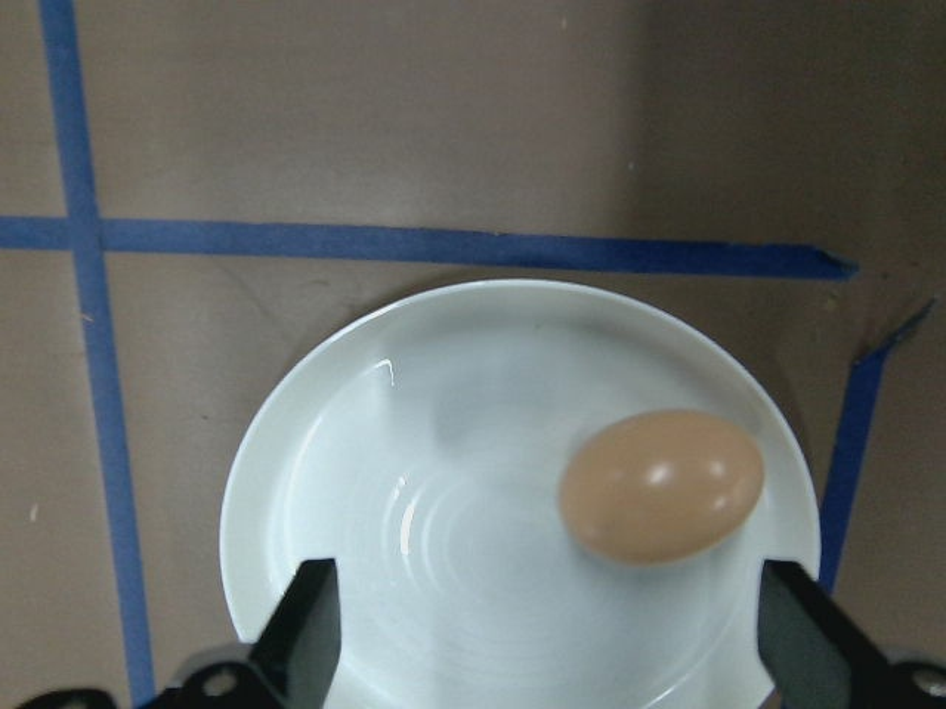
The true width of the egg is 63 millimetres.
The plate has a depth from the camera of 214 millimetres.
The plate at pixel (296,429) and the egg at pixel (659,486) are 114 millimetres apart.
